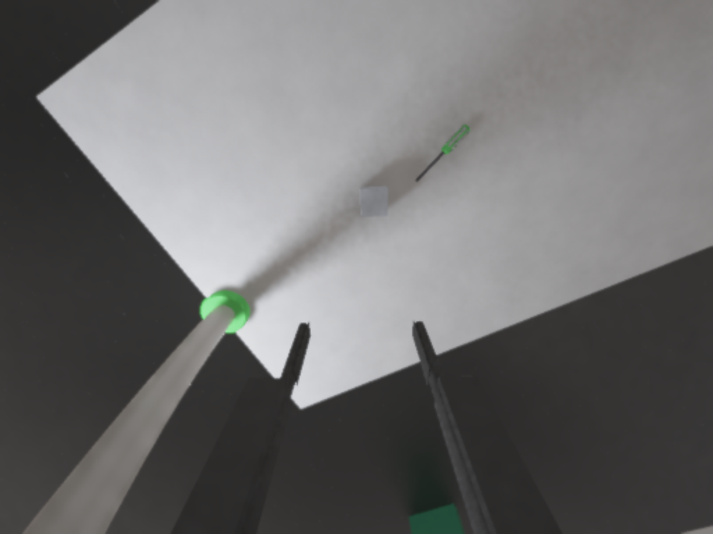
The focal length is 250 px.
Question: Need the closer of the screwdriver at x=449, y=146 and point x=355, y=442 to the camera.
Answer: the screwdriver at x=449, y=146

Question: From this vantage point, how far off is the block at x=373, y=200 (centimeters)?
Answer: 40.1 cm

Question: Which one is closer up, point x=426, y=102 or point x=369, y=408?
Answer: point x=426, y=102

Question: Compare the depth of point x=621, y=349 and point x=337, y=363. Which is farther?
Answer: point x=621, y=349

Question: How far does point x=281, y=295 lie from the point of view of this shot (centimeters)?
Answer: 51.1 cm

